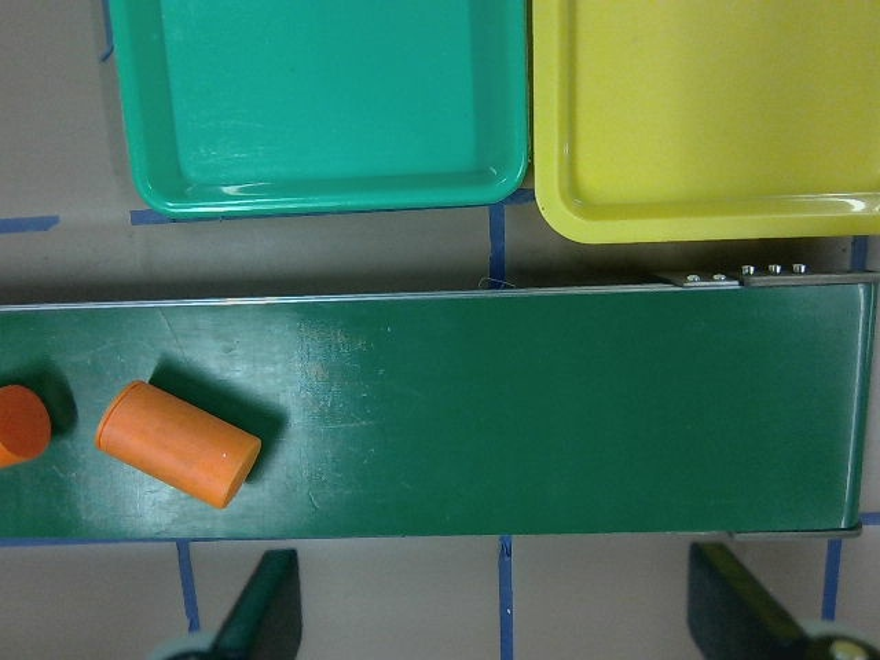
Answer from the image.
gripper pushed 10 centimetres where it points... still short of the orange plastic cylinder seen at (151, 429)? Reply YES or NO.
YES
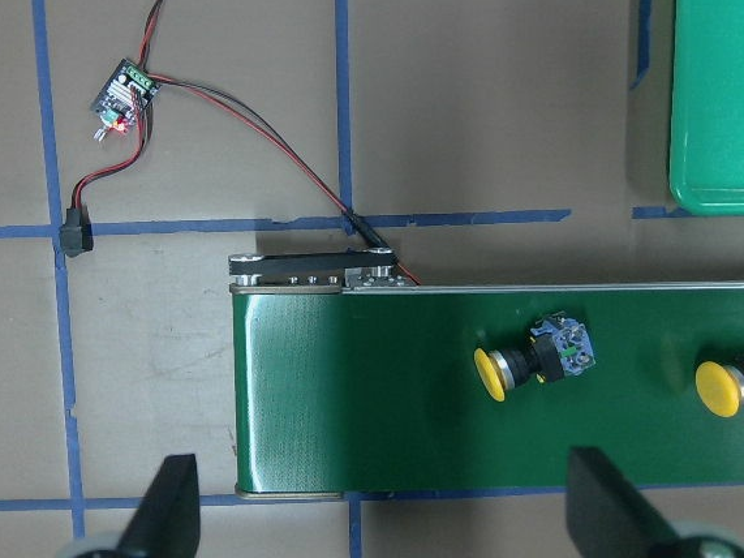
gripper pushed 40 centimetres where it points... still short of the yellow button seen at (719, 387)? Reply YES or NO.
NO
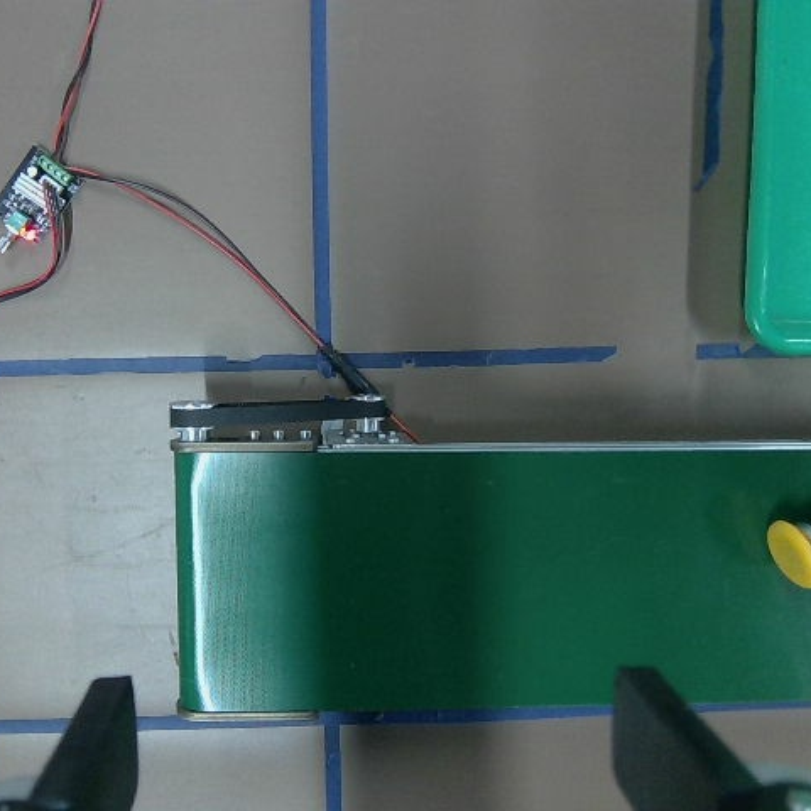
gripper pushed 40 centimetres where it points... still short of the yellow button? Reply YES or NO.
NO
